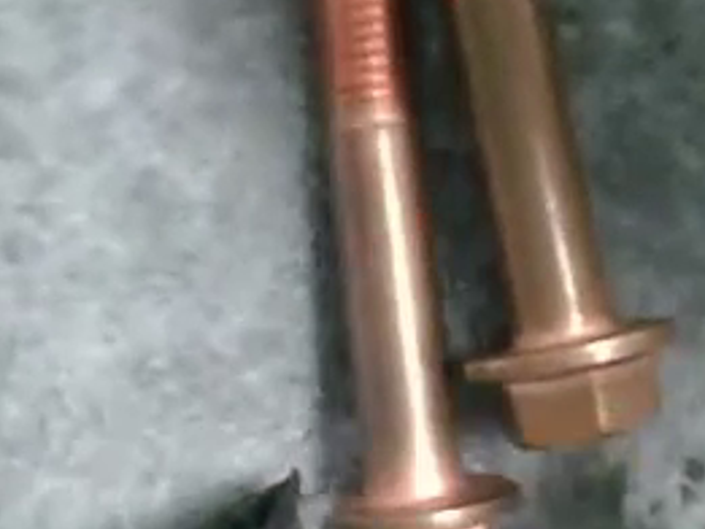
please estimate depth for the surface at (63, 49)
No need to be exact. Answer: 12 centimetres
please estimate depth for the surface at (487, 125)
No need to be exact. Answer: 11 centimetres
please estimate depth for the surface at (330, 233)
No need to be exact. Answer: 12 centimetres
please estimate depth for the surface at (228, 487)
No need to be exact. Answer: 13 centimetres
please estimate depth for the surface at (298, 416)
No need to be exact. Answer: 12 centimetres
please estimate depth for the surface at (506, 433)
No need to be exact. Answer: 12 centimetres
